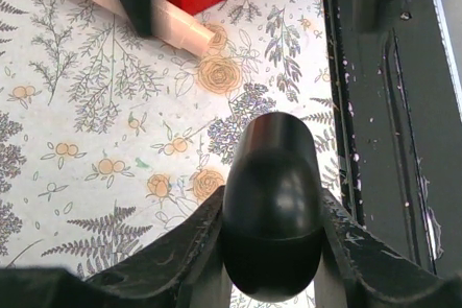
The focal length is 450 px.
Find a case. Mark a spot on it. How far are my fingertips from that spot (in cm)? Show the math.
Where the fingertips would meet: at (273, 197), depth ≈ 14.9 cm
Case: at (271, 188), depth ≈ 10.3 cm
Forward = object depth − fingertip depth = 10.3 − 14.9 = -4.6 cm
Right of the fingertips ≈ 0.0 cm
Down from the fingertips ≈ -0.8 cm
Total distance = √(forward² + right² + down²) = √((-4.6)² + 0.0² + (-0.8)²) = 4.7 cm
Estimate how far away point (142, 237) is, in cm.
34.1
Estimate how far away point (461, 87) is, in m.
0.470
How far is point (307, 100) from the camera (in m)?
0.422
